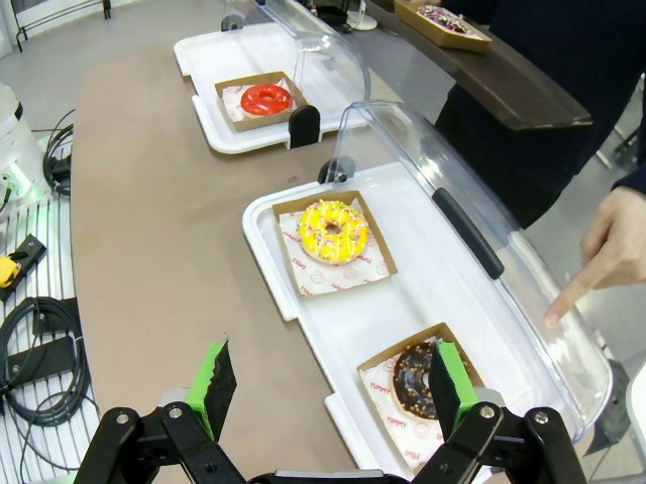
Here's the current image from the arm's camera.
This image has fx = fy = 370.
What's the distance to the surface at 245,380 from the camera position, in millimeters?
392 mm
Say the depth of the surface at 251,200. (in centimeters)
52.9 cm
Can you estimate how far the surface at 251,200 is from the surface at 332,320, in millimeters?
217 mm
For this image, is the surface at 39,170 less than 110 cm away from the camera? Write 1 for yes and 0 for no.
1
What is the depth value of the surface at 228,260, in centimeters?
47.3 cm
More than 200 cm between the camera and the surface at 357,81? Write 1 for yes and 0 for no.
0
